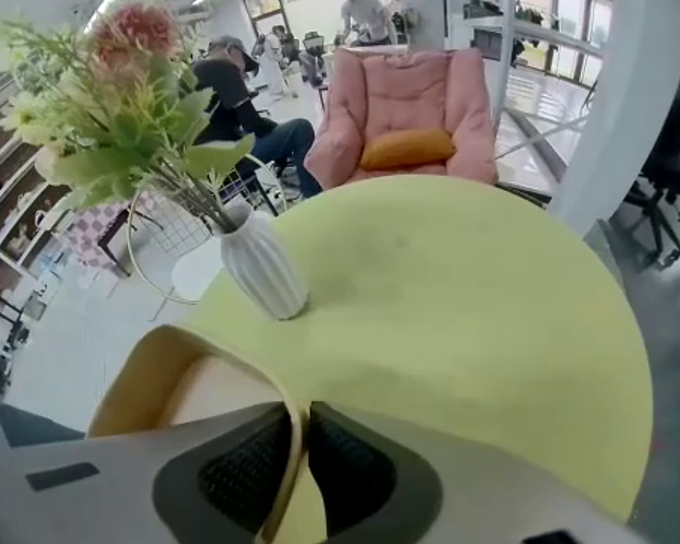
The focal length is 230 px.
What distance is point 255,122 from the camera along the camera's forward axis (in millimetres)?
952

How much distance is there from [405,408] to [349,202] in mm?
288

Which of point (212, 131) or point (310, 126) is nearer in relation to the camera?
point (212, 131)

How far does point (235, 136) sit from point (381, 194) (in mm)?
994

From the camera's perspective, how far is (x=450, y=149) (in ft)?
2.60

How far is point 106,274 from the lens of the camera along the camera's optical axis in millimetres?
1322

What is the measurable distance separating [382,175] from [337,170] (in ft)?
0.71

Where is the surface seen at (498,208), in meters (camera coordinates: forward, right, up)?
(0.304, 0.234, 0.096)

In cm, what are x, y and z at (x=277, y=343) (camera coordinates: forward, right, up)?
(23.5, -6.8, -7.9)

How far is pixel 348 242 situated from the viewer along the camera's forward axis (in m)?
0.30

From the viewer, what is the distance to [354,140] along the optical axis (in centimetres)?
88.9

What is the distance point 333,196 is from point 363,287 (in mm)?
181

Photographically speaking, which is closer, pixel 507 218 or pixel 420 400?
pixel 420 400

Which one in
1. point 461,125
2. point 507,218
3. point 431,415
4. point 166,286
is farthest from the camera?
point 166,286

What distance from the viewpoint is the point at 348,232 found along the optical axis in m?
0.31

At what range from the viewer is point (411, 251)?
0.921ft

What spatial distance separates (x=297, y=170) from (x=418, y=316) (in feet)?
4.12

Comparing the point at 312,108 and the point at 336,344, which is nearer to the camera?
the point at 336,344

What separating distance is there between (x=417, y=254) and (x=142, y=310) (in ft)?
5.57

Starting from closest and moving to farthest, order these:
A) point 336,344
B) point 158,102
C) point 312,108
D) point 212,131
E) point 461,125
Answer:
point 158,102 < point 336,344 < point 461,125 < point 212,131 < point 312,108

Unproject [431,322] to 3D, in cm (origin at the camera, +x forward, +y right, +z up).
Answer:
(22.6, 9.5, -5.0)

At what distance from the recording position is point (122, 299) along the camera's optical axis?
4.120 ft

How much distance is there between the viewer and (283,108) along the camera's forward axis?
331.3cm
